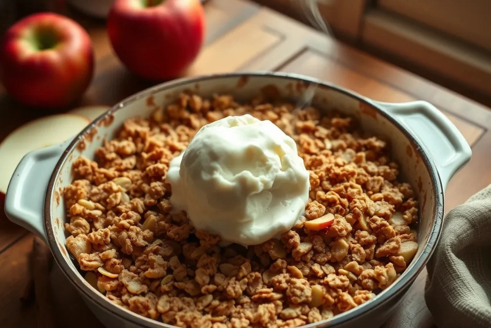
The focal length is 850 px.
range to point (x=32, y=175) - 446 mm
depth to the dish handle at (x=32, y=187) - 441 mm
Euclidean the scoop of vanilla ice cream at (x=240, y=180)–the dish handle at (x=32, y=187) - 110 mm
